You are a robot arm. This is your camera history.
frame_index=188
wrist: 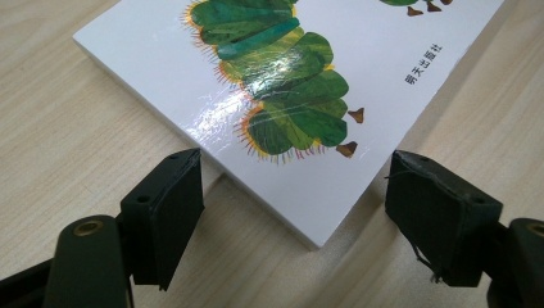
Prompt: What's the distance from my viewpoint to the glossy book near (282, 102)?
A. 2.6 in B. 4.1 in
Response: B.

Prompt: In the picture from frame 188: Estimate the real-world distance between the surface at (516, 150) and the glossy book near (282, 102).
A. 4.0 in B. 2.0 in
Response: A.

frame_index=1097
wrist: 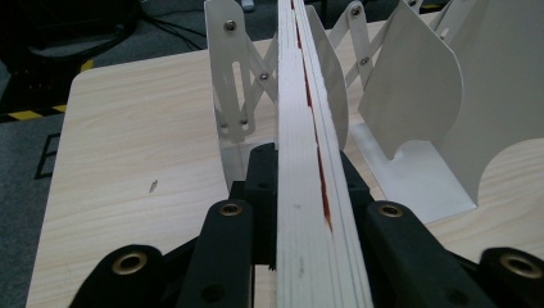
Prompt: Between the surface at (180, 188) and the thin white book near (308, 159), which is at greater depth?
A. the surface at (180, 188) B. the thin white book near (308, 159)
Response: A.

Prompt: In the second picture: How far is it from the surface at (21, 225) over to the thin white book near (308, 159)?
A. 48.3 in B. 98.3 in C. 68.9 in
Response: A.

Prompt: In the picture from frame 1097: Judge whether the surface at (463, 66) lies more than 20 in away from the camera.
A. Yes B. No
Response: B.

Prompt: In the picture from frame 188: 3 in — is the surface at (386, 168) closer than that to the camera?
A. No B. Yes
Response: A.

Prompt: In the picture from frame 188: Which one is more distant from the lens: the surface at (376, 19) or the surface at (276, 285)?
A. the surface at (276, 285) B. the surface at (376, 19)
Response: B.

